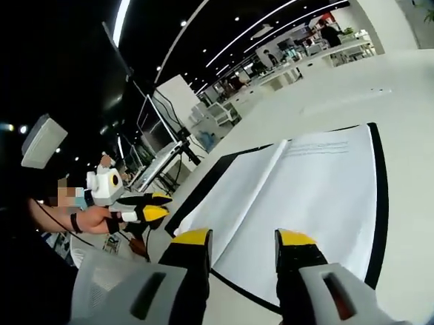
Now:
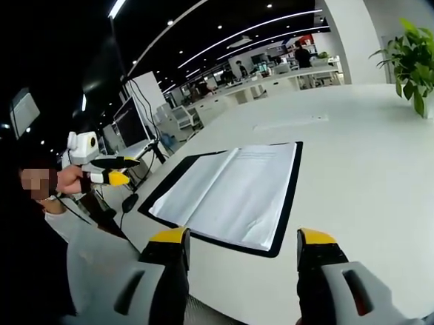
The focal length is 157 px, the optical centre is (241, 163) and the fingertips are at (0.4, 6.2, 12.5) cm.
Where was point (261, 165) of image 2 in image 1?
[329, 161]
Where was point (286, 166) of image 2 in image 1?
[366, 158]
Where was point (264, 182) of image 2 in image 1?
[341, 184]
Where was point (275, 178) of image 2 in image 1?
[356, 177]
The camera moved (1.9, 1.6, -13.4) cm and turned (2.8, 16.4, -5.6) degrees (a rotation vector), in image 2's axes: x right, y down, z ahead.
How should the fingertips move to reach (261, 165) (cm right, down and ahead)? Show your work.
Match in image 1: (329, 161)
Lens distortion: too large to triangulate
Estimated depth: about 37.6 cm
Right of the camera = (x - centre x) * depth / focal length = (261 - 241) * 37.6 / 157 = 4.8 cm
Down from the camera = (y - centre y) * depth / focal length = (165 - 163) * 37.6 / 157 = 0.5 cm
From the fingertips = (right, down, depth) - fingertips = (4.8, 0.5, 37.6) - (0.4, 6.2, 12.5) = (4.4, -5.7, 25.1) cm
Between the fingers? no
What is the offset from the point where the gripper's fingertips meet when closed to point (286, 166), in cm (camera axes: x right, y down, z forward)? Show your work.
Match in image 1: (366, 158)
Lens distortion: too large to triangulate
Estimated depth: about 33.8 cm
Right of the camera: about 10.0 cm
Down from the camera: about 0.7 cm
From the fingertips = (right, down, depth) - fingertips = (10.0, 0.7, 33.8) - (0.4, 6.2, 12.5) = (9.6, -5.5, 21.3) cm
Between the fingers? no
